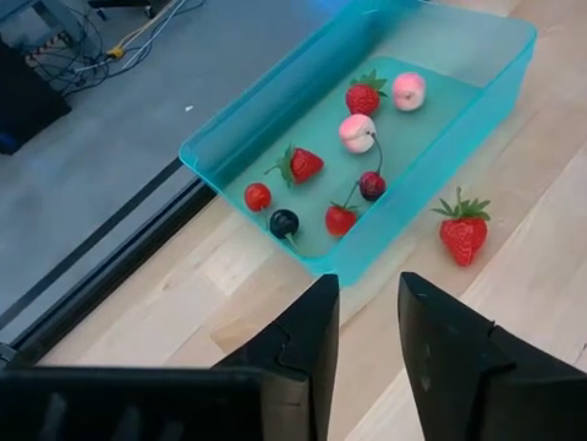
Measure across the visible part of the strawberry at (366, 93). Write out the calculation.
Actual span: about 3.2 cm
Edge pixels: (351, 83), (378, 102)
Span in the image = sqrt((378 - 351)^2 + (102 - 83)^2) = 33 px
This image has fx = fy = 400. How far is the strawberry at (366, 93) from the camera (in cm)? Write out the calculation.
Distance from the camera = focal length * actual span / span in the image = 400 * 3.2 / 33 = 38.8 cm
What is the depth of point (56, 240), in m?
1.734
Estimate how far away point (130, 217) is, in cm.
168.4
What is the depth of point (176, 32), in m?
2.474
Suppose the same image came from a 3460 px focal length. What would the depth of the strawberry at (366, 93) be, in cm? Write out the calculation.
Distance from the camera = focal length * actual span / span in the image = 3460 * 3.2 / 33 = 335.5 cm
